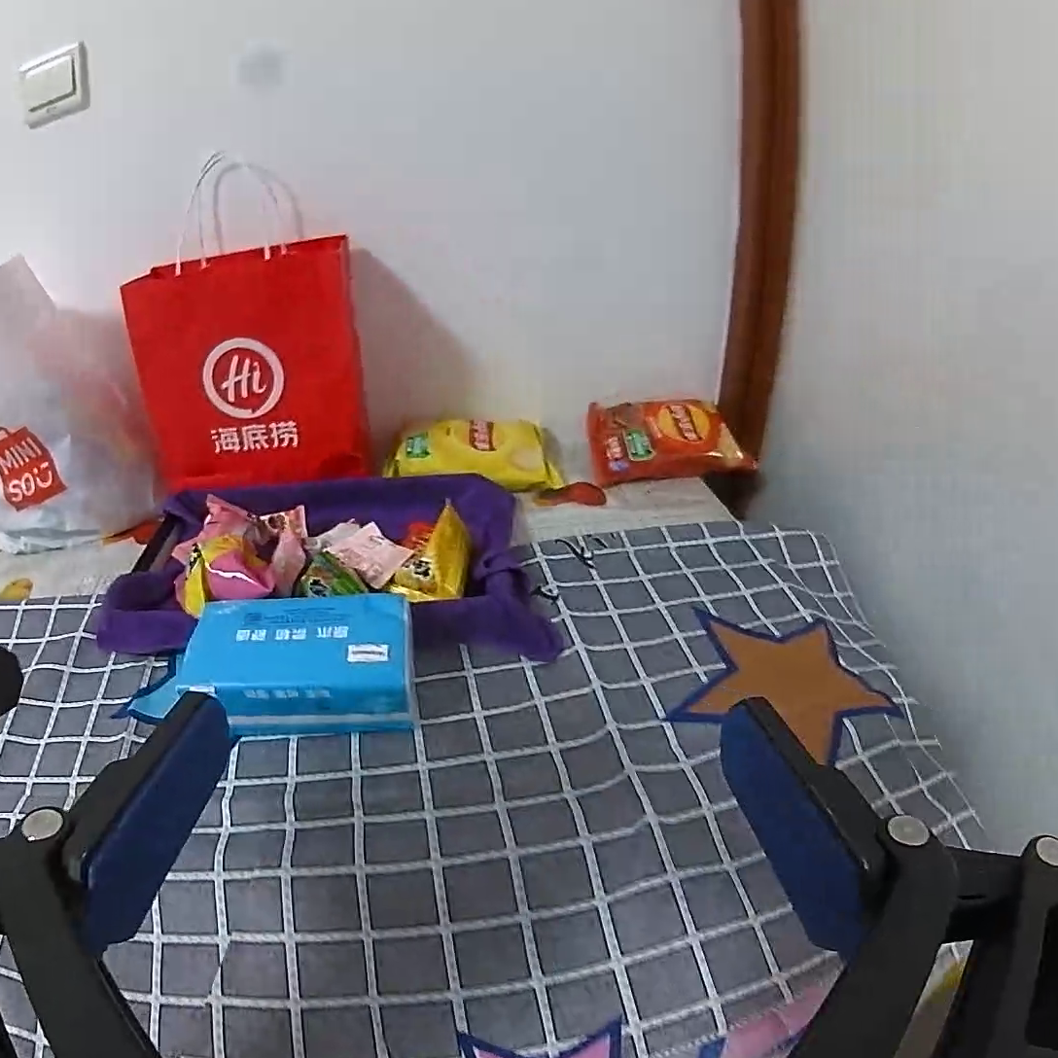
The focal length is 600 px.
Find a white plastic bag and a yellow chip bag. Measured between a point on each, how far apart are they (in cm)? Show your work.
White plastic bag: at (45, 440), depth ≈ 50.0 cm
Yellow chip bag: at (504, 453), depth ≈ 65.1 cm
Difference across the image ≈ 47.8 cm
Depth difference = 65.1 − 50.0 = 15.1 cm
Straight-line distance = √(difference across the image² + depth difference²) = √(47.8² + 15.1²) = 50.1 cm
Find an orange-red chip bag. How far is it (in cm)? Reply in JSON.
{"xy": [666, 436], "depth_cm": 67.4}
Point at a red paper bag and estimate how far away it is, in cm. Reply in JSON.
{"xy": [245, 348], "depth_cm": 52.9}
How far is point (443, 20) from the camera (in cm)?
44.6
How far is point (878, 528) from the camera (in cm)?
50.2
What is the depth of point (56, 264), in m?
0.52
